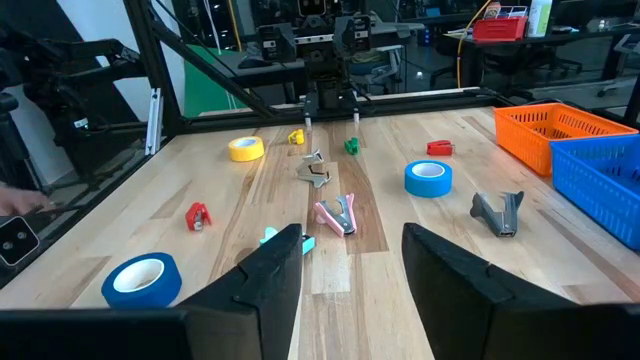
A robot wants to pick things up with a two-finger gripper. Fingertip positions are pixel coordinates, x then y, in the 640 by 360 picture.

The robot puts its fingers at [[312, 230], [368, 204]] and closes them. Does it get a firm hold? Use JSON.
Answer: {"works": true}

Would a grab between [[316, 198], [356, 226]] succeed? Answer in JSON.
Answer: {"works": false, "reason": "slips"}

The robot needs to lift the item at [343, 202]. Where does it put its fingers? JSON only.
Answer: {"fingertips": [[307, 212], [369, 223]]}

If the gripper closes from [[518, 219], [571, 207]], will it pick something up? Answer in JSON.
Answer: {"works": false, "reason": "finger_hits_object"}

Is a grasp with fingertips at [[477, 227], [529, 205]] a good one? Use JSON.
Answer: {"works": true}

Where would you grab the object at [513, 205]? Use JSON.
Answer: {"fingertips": [[458, 202], [536, 231]]}

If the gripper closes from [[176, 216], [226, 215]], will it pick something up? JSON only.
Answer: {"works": true}

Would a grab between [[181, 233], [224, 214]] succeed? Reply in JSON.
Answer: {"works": false, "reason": "slips"}

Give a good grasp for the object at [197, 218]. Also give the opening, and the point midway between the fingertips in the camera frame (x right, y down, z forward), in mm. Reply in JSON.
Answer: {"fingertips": [[177, 221], [221, 214]], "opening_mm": 56, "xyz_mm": [-163, 48, 413]}

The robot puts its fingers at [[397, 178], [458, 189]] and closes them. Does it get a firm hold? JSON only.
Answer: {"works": true}

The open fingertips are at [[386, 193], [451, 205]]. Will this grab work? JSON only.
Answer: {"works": false, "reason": "misses"}

